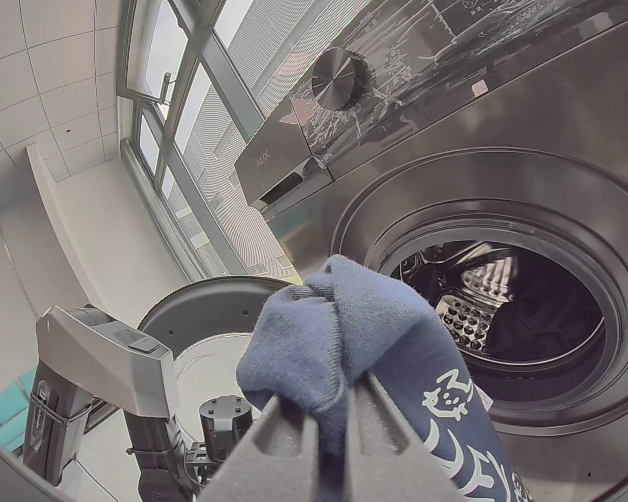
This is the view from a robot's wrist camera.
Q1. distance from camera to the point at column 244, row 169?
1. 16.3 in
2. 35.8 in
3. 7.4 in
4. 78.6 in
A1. 1. 16.3 in

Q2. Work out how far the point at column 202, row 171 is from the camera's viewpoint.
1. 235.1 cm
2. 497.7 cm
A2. 1. 235.1 cm

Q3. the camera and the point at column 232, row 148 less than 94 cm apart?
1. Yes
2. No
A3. 2. No

